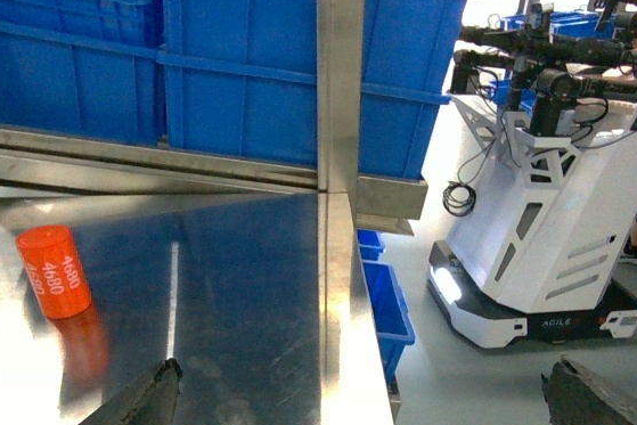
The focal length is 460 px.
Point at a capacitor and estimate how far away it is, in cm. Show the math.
Pixel: (51, 272)
Edges: (40, 227), (70, 317)
Size in the image = √((70 - 40)² + (317 - 227)²) = 95 px
Physical size ≈ 9.2 cm
Distance = focal length × physical size / size in the image = 460 × 9.2 / 95 = 44.5 cm
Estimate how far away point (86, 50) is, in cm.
75.1
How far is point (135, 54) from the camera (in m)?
0.751
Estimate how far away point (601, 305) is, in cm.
155.8
